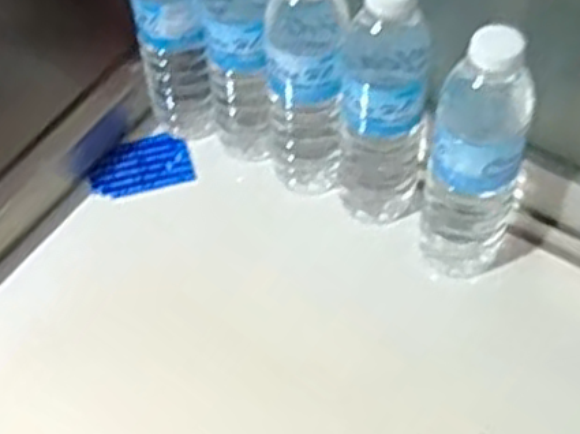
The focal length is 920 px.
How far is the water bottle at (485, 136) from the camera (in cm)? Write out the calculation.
Edge pixels: (494, 24), (460, 277)
True size ≈ 17.6 cm
Size in the image = √((494 − 460)² + (277 − 24)²) = 255 px
Depth = focal length × true size / size in the image = 920 × 17.6 / 255 = 63.5 cm
